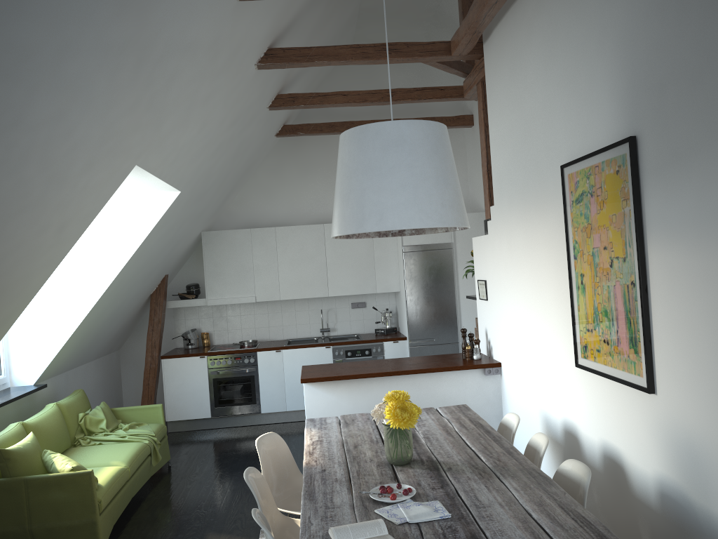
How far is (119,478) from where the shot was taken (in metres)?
4.48

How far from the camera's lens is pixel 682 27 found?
2.46 metres

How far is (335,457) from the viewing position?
3334 millimetres

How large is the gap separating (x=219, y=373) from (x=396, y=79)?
4.40m

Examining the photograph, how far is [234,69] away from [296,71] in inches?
75.4

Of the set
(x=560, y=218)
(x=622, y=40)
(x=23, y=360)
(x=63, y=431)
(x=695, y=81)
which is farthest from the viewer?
(x=23, y=360)

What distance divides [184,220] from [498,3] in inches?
150

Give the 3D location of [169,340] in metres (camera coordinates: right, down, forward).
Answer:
(-2.45, 0.92, 8.03)

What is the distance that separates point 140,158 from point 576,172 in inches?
109

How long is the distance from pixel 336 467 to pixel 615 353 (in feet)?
5.03

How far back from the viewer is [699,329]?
2.48m

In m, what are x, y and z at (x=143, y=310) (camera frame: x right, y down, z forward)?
(-2.66, 0.51, 7.67)

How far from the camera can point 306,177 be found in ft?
26.8

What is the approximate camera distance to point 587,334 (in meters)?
3.46

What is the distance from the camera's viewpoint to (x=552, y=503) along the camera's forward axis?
99.5 inches

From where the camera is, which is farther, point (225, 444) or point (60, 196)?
point (225, 444)

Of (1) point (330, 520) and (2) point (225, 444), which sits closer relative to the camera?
(1) point (330, 520)

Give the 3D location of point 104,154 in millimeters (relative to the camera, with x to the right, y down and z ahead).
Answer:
(-1485, -668, 3624)

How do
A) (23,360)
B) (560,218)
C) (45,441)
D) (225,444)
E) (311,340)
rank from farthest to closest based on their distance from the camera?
(311,340) > (225,444) > (23,360) > (45,441) > (560,218)

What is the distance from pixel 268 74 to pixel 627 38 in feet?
11.5

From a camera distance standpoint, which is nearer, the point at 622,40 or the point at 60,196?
the point at 622,40

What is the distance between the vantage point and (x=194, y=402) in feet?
24.0

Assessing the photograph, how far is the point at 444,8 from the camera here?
7207 mm
